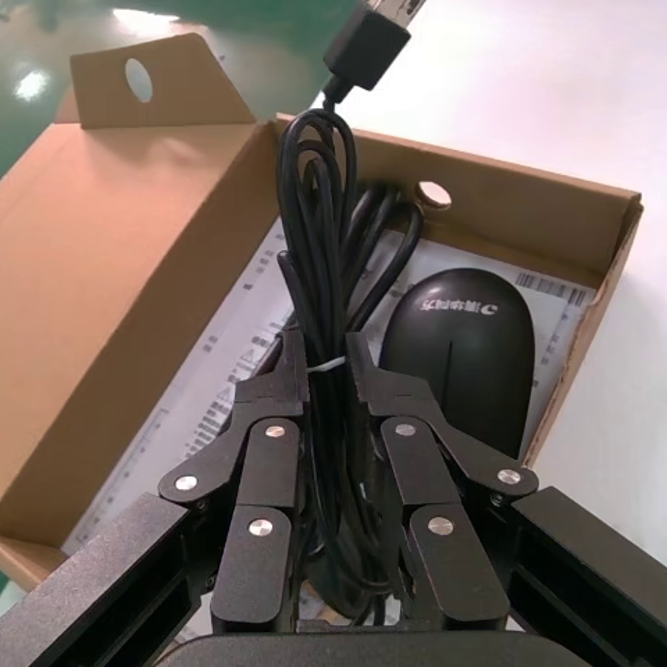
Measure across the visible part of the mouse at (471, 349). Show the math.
Physical size ~ 6.2 cm
Edges: (394, 309), (533, 381)
Size in pixels = sqrt((533 - 394)**2 + (381 - 309)**2) = 157 px
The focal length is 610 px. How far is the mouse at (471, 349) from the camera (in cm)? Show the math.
Depth = focal length * physical size / size in pixels = 610 * 6.2 / 157 = 24.1 cm
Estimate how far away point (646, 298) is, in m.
0.258
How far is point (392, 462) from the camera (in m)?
0.110
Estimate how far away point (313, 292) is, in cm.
15.9
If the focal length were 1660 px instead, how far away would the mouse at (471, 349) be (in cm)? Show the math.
Depth = focal length * physical size / size in pixels = 1660 * 6.2 / 157 = 65.6 cm
